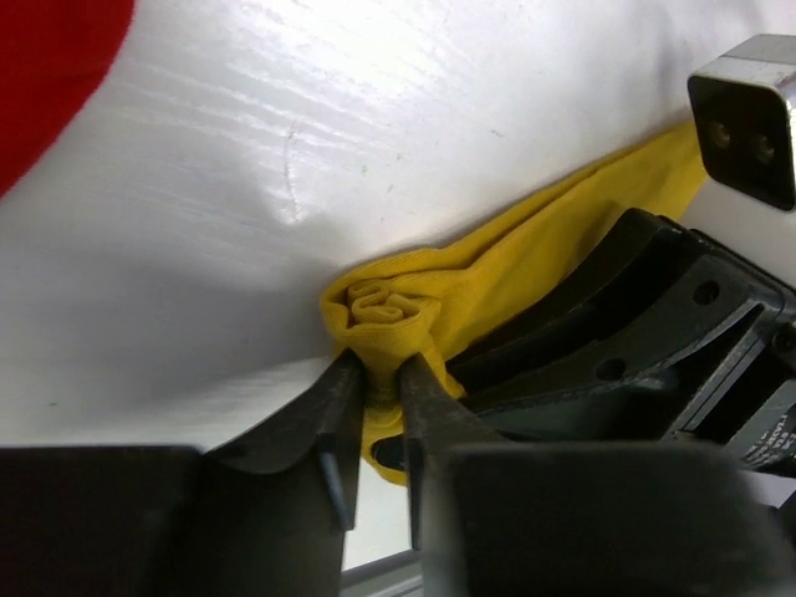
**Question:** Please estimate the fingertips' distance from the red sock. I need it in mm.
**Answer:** 106 millimeters

